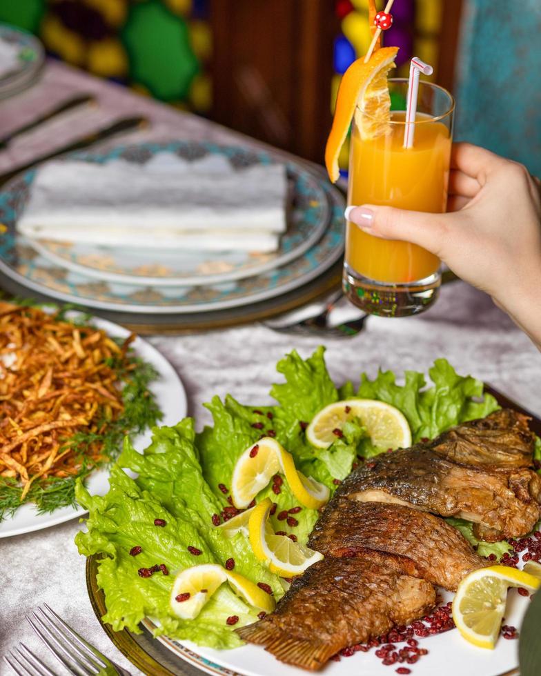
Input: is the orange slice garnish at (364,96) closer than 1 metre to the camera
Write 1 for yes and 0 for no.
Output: 1
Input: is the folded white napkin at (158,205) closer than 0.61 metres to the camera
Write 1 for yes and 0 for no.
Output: 0
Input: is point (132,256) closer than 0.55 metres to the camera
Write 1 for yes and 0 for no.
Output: 0
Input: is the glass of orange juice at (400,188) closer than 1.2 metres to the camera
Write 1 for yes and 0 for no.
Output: 1
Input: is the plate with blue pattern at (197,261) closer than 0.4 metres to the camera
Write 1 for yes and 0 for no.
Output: 0
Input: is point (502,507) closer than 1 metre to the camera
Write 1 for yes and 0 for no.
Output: 1
